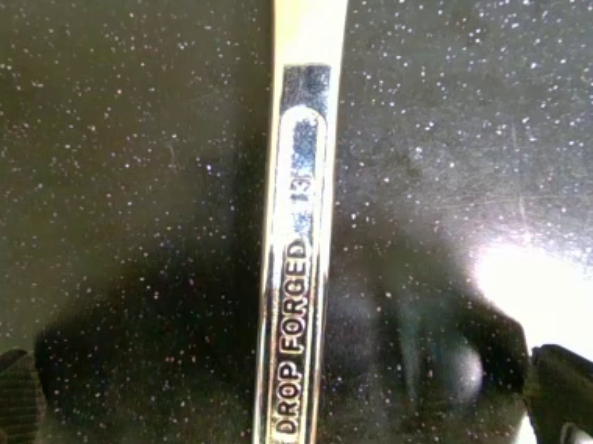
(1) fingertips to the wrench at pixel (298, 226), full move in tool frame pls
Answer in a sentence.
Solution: It's 0.4 cm to the right, 2.7 cm up and 1.3 cm forward in the gripper's frame.
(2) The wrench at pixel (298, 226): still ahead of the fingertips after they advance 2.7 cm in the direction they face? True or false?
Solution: False
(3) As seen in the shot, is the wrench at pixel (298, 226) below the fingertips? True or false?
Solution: False.
